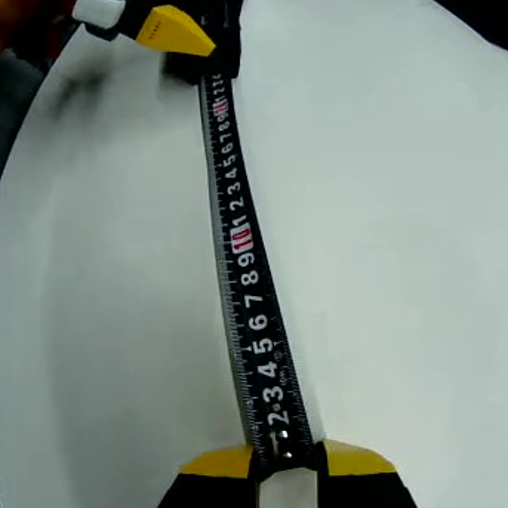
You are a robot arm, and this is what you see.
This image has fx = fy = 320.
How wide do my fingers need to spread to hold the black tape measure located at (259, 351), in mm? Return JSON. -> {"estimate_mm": 23}
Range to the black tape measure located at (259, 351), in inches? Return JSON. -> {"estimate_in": 4.9}
